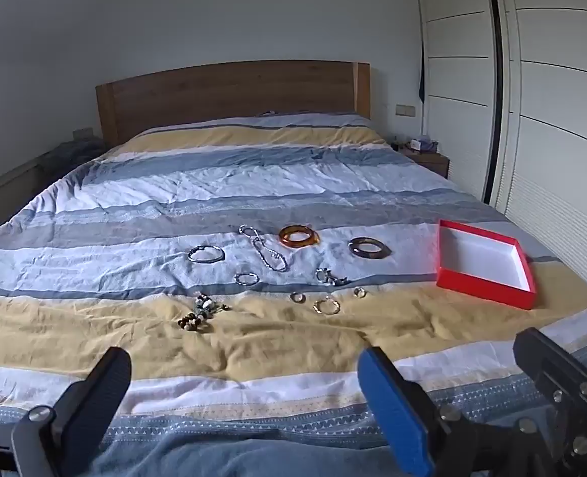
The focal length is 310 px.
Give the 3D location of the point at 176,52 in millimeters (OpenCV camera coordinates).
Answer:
(-714, -1252, 1677)

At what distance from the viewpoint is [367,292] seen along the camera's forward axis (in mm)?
489

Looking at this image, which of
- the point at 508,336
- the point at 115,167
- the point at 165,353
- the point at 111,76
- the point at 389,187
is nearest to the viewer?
the point at 165,353

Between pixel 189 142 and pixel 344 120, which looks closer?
pixel 189 142

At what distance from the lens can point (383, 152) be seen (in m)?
1.461

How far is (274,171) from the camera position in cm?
111.4

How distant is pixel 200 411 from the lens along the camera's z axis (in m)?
0.275

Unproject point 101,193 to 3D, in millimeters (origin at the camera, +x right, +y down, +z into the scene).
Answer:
(-673, -173, 944)

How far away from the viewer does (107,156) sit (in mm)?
1453

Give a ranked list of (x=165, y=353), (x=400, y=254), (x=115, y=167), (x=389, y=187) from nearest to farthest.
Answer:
(x=165, y=353), (x=400, y=254), (x=389, y=187), (x=115, y=167)

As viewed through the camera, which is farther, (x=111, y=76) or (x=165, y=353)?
(x=111, y=76)

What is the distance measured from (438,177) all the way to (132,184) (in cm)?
115.5

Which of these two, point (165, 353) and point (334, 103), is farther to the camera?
point (334, 103)

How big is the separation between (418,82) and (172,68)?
69.73 inches

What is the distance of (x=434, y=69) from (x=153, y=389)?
2.436 m

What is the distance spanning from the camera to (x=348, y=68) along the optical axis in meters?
1.874

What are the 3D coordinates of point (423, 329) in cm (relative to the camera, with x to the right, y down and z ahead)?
(19.2, 12.7, 41.1)

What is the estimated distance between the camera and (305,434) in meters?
0.258

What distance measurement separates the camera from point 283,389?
31.9cm

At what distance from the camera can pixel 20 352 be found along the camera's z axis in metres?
0.305

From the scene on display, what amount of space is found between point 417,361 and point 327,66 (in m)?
1.980

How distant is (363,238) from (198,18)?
189.2 cm

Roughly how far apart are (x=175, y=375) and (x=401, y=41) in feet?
8.050
